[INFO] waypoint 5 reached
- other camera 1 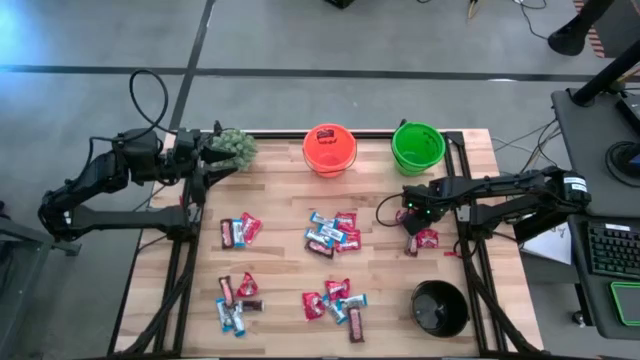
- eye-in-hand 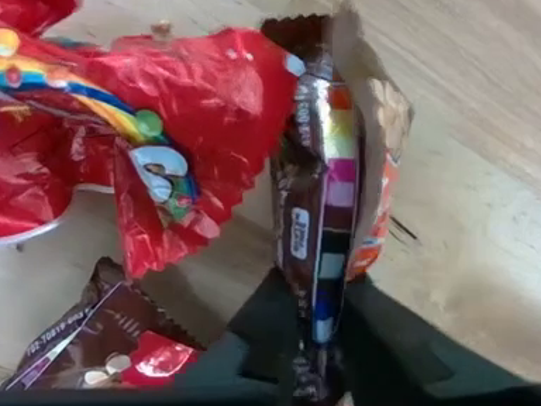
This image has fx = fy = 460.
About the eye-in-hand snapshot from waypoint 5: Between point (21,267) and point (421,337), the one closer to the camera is point (421,337).
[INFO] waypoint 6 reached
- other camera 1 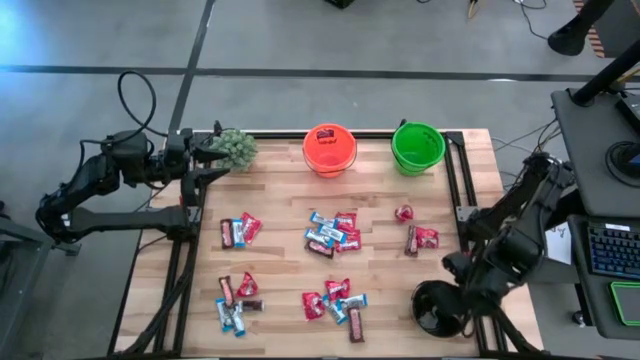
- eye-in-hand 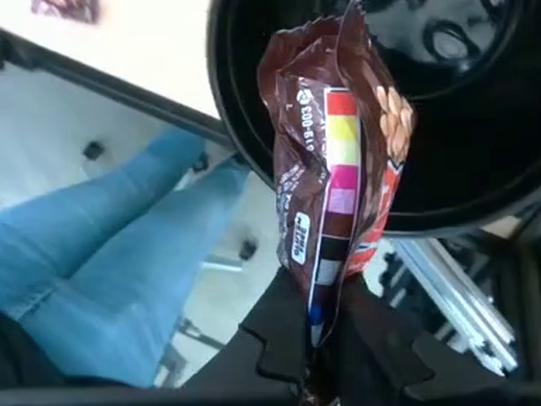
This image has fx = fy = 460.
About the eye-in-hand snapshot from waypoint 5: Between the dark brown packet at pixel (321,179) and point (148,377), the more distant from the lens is point (148,377).
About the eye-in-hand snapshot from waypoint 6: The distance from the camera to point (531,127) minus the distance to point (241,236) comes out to -1349 mm.
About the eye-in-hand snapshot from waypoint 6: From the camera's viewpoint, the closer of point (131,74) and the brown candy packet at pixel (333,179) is the brown candy packet at pixel (333,179).
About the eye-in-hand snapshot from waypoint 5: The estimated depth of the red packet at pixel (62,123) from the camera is 87 mm.
